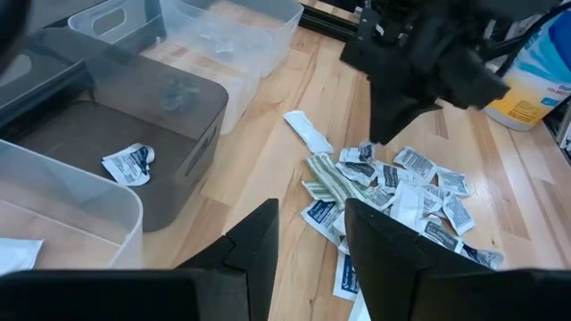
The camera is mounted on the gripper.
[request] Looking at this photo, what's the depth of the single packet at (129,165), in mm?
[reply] 279 millimetres
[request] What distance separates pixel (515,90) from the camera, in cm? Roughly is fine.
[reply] 51 centimetres
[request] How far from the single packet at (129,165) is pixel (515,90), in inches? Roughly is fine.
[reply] 24 inches
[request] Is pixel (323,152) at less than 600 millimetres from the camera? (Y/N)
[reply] Y
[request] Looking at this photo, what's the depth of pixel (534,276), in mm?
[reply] 35 millimetres
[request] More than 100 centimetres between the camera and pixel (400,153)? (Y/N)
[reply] N
